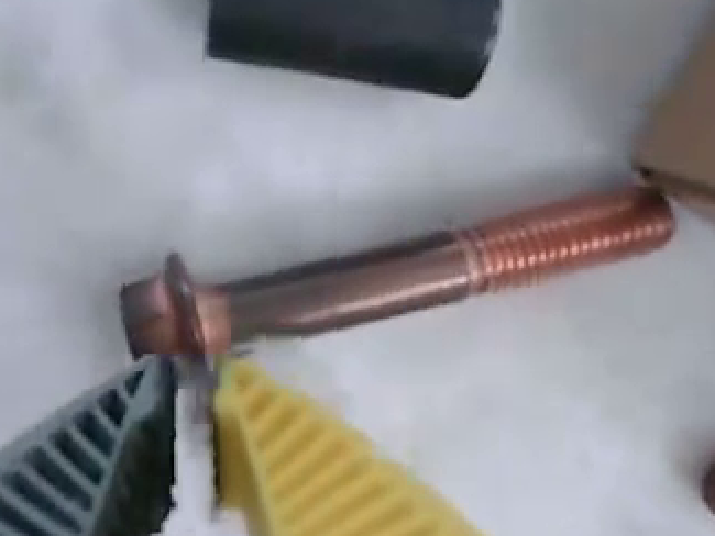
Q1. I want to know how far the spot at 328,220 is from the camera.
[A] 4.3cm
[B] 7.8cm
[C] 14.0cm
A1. C

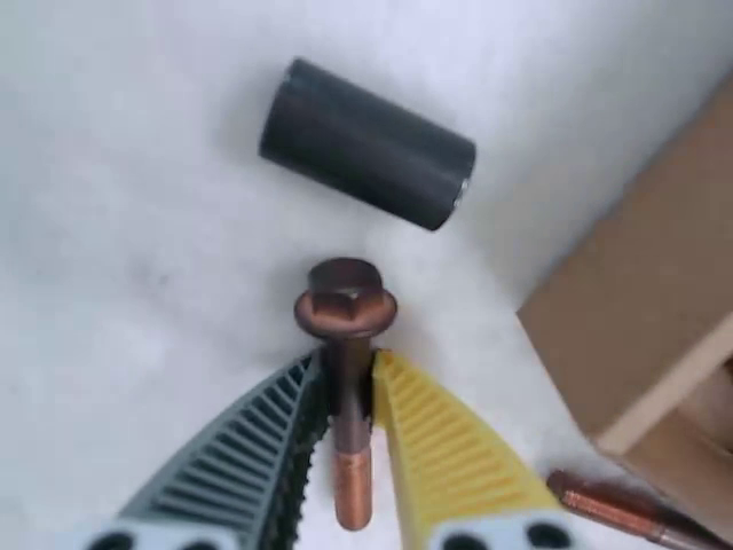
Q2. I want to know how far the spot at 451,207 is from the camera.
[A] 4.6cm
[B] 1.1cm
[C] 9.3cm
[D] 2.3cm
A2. C

